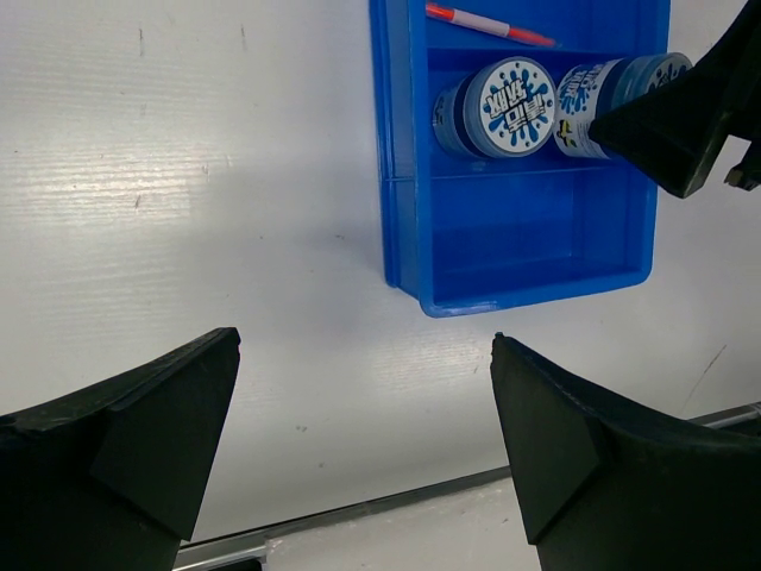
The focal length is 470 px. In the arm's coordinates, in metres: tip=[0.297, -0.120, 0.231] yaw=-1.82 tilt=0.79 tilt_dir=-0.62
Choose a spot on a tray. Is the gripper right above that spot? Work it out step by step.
Tray: at (398, 214)
Going straight down, the gripper lands at: (274, 268)
Gap right in the picture ≈ 0.084 m
Gap up in the picture ≈ 0.041 m
Picture right, in the arm's axes = (cos(yaw), sin(yaw)) = (cos(-1.82), sin(-1.82)) = (-0.247, -0.969)
Picture up, in the arm's axes = (-sin(yaw), cos(yaw)) = (0.969, -0.247)
Move = gap right × picture right + gap up × picture up = 0.084 × (-0.247, -0.969) + 0.041 × (0.969, -0.247) = (0.019, -0.092) m
Target = tip + move = (0.297, -0.120) + (0.019, -0.092) = (0.316, -0.212) m
Length of the move = √(0.019² + (-0.092)²) = 0.094 m
Lined up (within 0.02 m)? 0.094 ≥ 0.02, so no
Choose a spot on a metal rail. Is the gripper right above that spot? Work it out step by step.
Metal rail: at (358, 513)
Going straight down, the gripper lands at: (274, 268)
Gap right in the picture ≈ 0.069 m
Gap up in the picture ≈ -0.223 m
Picture right, in the arm's axes = (cos(yaw), sin(yaw)) = (cos(-1.82), sin(-1.82)) = (-0.247, -0.969)
Picture up, in the arm's axes = (-sin(yaw), cos(yaw)) = (0.969, -0.247)
Move = gap right × picture right + gap up × picture up = 0.069 × (-0.247, -0.969) + (-0.223) × (0.969, -0.247) = (-0.233, -0.012) m
Target = tip + move = (0.297, -0.120) + (-0.233, -0.012) = (0.064, -0.132) m
Length of the move = √((-0.233)² + (-0.012)²) = 0.233 m
Lined up (within 0.02 m)? 0.233 ≥ 0.02, so no
